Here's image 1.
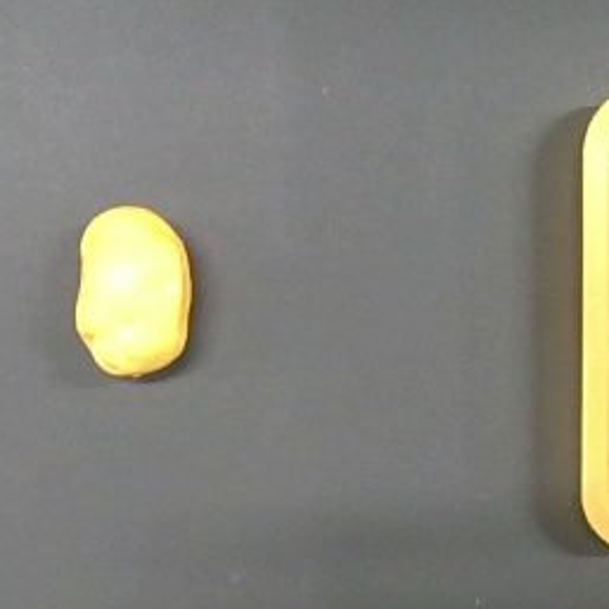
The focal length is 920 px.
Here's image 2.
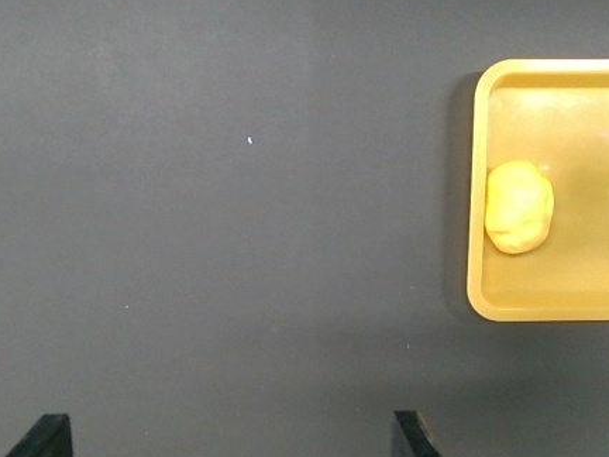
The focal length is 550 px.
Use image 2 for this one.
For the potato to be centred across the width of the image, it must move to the left.
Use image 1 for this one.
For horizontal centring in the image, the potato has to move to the right.
